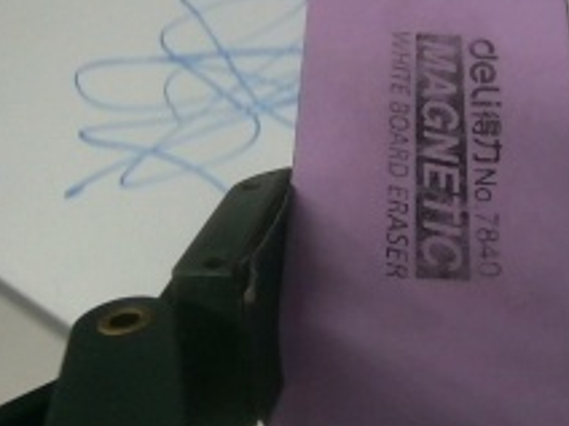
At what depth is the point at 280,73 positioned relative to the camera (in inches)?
9.65

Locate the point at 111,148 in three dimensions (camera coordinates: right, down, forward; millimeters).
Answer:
(-73, -28, 264)

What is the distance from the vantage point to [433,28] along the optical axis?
0.097 meters

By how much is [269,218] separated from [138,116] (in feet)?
0.645

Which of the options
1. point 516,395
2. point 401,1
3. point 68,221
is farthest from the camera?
point 68,221

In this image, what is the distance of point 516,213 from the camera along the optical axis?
0.085 m

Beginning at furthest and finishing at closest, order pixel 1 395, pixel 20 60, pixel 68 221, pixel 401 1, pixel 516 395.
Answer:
pixel 20 60, pixel 68 221, pixel 1 395, pixel 401 1, pixel 516 395

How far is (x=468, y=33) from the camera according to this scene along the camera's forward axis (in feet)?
0.314

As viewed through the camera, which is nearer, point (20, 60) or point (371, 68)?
point (371, 68)

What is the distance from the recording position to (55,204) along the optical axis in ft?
0.856

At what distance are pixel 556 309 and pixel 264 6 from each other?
22.7cm

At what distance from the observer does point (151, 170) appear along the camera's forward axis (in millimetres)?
248

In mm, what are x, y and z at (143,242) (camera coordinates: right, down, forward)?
(-51, 11, 230)

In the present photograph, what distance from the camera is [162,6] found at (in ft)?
1.003

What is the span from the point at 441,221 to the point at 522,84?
28mm

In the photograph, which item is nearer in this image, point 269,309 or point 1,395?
point 269,309

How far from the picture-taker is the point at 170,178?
24.1cm

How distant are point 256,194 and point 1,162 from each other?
0.236 m

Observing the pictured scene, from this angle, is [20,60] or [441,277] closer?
[441,277]

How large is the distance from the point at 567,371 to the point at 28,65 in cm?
32.0

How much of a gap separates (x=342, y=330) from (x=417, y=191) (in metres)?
0.024

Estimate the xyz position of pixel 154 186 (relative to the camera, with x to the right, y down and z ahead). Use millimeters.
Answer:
(-50, -11, 243)

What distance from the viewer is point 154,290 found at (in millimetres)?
216
